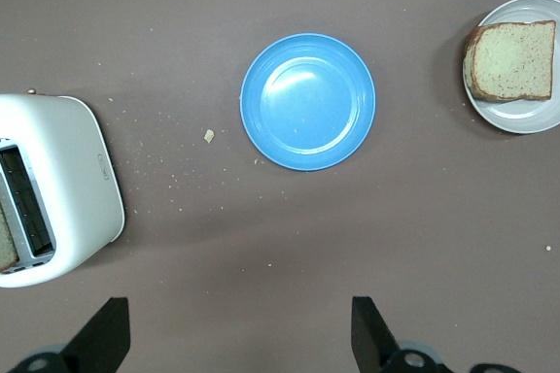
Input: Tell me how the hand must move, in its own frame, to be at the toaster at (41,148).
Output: In the end effector's own frame, reaching the toaster at (41,148) takes a move of 24.0 centimetres to the left, 5.6 centimetres up and 25.9 centimetres forward.
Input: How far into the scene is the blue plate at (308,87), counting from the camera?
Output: The blue plate sits about 56.3 centimetres away.
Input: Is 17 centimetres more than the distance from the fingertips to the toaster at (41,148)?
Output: no
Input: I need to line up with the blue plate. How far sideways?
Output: Looks like 7.4 centimetres to the right.
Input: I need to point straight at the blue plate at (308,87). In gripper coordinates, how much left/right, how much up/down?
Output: It's 7.4 centimetres to the right and 13.8 centimetres up in the gripper's frame.
